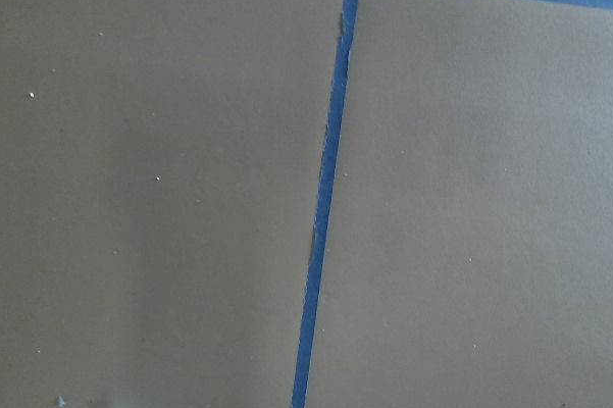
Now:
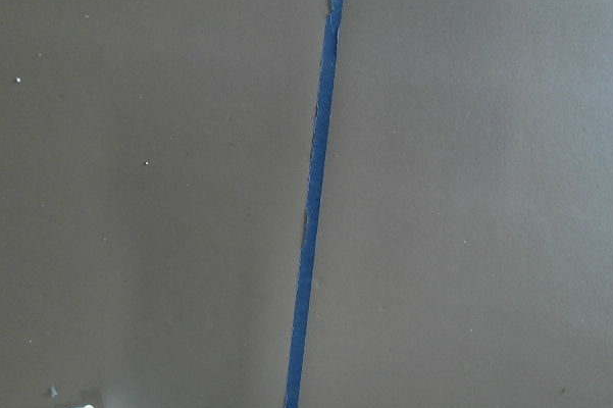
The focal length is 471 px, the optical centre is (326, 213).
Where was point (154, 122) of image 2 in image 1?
[166, 138]
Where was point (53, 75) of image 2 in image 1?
[66, 90]
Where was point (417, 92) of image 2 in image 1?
[426, 113]
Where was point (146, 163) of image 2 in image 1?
[157, 179]
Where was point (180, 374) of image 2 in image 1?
[187, 386]
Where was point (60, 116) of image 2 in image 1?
[73, 131]
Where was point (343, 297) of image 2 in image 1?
[349, 312]
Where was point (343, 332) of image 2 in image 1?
[349, 346]
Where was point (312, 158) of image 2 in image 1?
[322, 176]
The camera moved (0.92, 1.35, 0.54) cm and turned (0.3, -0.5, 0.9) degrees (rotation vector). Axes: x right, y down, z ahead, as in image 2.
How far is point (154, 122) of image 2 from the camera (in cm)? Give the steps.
In image 1: (166, 138)
Lens distortion: small
Without the rotation = (166, 138) rotated by (-0.3, 0.5, -0.9) degrees = (170, 143)
Shift in y = 143 - 122 = 21 px
Pixels from centre = 143 - 213 = -70 px
Depth = (focal length × move down - pixels from centre × move ahead) / shift = (471 × 1.35 - (-70) × 0.54) / 21 = (635.85 - (-37.8)) / 21 = 673.65 / 21 = 32.1 cm
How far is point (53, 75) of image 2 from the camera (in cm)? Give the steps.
In image 1: (66, 90)
Lens distortion: small
Without the rotation = (66, 90) rotated by (-0.3, 0.5, -0.9) degrees = (70, 97)
Shift in y = 97 - 75 = 22 px
Pixels from centre = 97 - 213 = -116 px
Depth = (focal length × move down - pixels from centre × move ahead) / shift = (471 × 1.35 - (-116) × 0.54) / 22 = (635.85 - (-62.64)) / 22 = 698.49 / 22 = 31.7 cm
